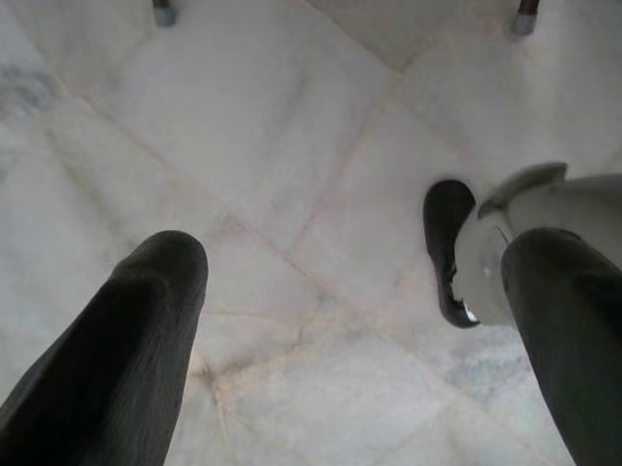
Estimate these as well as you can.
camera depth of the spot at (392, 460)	63 centimeters
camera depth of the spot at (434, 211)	57 centimeters
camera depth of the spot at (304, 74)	59 centimeters
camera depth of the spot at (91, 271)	66 centimeters
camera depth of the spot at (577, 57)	54 centimeters
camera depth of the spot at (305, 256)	62 centimeters
